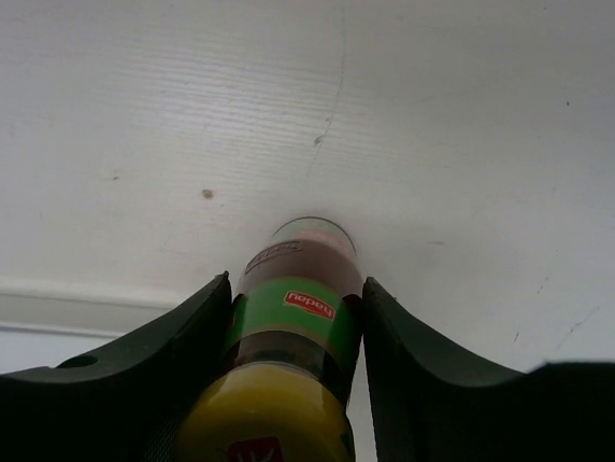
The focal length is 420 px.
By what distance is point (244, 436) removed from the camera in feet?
0.26

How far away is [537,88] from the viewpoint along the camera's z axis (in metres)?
0.25

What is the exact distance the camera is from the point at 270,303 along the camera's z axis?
0.12m

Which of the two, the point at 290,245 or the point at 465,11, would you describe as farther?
the point at 465,11

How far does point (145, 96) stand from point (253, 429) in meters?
0.22

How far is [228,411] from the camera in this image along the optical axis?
8.1 cm

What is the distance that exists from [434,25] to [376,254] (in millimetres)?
140

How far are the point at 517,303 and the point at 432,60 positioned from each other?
16.2 cm

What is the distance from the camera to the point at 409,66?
0.25m

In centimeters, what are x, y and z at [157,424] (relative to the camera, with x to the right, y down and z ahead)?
(-2.8, 3.6, 7.8)

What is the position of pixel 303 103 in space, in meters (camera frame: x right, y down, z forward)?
(-0.002, -0.075, 0.252)

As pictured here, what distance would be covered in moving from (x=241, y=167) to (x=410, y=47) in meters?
0.12

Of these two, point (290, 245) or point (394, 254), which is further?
point (394, 254)

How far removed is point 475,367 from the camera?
0.07 metres

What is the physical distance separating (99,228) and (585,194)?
30.5cm

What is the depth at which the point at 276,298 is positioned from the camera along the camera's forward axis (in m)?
0.12

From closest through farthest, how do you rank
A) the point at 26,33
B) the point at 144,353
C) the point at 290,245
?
the point at 144,353 → the point at 290,245 → the point at 26,33

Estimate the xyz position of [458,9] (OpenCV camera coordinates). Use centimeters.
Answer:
(8.8, -13.0, 24.5)

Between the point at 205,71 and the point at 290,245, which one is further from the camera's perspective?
the point at 205,71

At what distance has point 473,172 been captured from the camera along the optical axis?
259 mm

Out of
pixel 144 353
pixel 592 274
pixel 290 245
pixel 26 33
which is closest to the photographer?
pixel 144 353

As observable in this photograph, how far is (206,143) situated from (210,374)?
17.0cm

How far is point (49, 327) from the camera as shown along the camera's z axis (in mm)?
260
